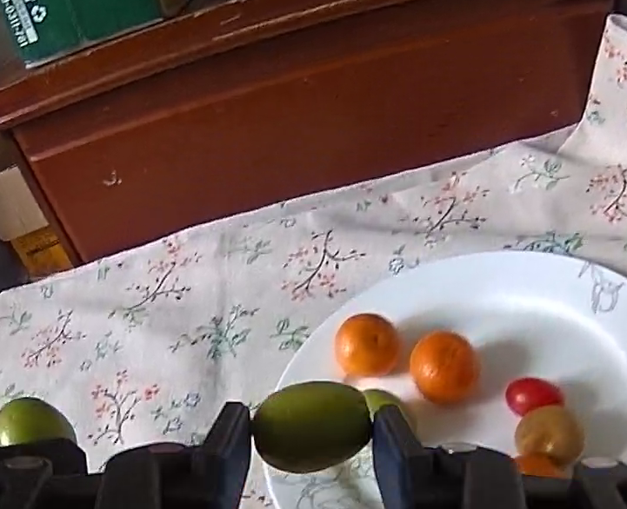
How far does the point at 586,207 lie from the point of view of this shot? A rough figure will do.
38 cm.

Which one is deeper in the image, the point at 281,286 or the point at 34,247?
The point at 34,247.

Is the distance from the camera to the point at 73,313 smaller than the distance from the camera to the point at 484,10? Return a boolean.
False

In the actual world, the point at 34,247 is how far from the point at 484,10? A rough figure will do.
51 cm.

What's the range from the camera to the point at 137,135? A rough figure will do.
43 cm.

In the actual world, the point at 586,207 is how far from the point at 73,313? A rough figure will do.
37 cm.

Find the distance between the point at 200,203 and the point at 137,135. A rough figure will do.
7 cm.

